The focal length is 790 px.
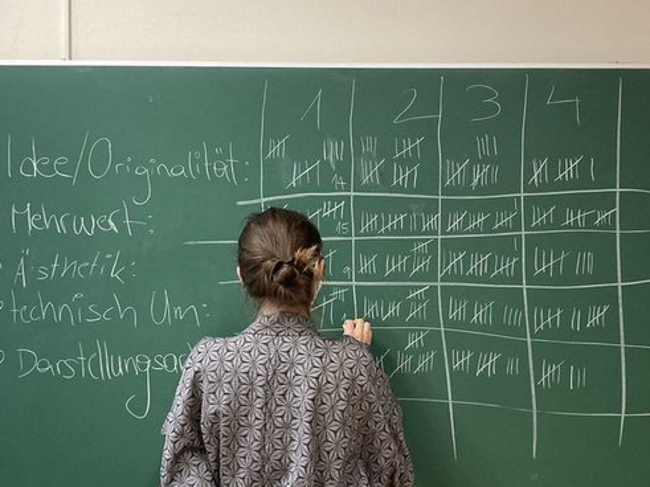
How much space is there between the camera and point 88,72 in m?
2.48

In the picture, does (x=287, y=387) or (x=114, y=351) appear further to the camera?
(x=114, y=351)

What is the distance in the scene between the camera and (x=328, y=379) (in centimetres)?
195

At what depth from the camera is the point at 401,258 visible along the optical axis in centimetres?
248

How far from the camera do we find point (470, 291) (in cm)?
248

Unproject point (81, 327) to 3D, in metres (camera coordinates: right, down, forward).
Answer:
(-0.75, 0.26, 2.47)

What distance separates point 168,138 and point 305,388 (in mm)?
972

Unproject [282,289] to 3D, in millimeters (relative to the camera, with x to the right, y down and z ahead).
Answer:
(-103, 112, 1941)

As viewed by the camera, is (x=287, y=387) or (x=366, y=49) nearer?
(x=287, y=387)

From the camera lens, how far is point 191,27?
101 inches

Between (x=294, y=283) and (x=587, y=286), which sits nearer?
(x=294, y=283)

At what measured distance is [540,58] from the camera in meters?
2.58

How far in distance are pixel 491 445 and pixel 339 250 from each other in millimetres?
782

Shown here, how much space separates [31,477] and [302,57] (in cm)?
156

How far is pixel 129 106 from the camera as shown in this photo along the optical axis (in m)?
2.48

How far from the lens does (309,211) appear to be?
97.8 inches

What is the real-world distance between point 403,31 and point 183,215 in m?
0.92

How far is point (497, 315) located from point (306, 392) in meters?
0.81

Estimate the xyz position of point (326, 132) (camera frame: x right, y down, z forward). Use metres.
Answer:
(0.01, -0.35, 2.49)

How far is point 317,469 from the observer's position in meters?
1.97

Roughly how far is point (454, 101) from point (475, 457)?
1129 mm
